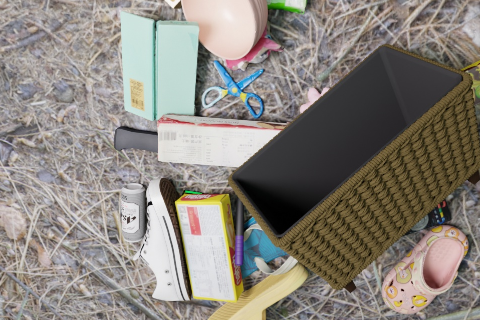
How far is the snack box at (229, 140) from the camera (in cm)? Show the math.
Opposite edges: (156, 120), (281, 130)
Real span parallel to the image plane ≈ 21.1 cm
Span in pixels = √((281 - 156)² + (130 - 120)²) = 125 px
Focal length ≈ 460 px
Distance = focal length × real span / span in pixels = 460 × 21.1 / 125 = 77.6 cm
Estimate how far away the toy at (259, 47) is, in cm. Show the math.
Opposite edges: (232, 70), (272, 39)
Real span parallel to the image plane ≈ 8.4 cm
Span in pixels = √((272 - 232)² + (70 - 39)²) = 51 px
Distance = focal length × real span / span in pixels = 460 × 8.4 / 51 = 75.8 cm
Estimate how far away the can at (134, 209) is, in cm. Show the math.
Opposite edges: (133, 183), (133, 243)
Real span parallel to the image plane ≈ 11.4 cm
Span in pixels = 243 - 183 = 60 px
Distance = focal length × real span / span in pixels = 460 × 11.4 / 60 = 87.4 cm
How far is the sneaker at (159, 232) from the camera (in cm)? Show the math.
Opposite edges: (152, 180), (166, 301)
Real span parallel to the image plane ≈ 22.8 cm
Span in pixels = √((166 - 152)² + (301 - 180)²) = 122 px
Distance = focal length × real span / span in pixels = 460 × 22.8 / 122 = 86.0 cm
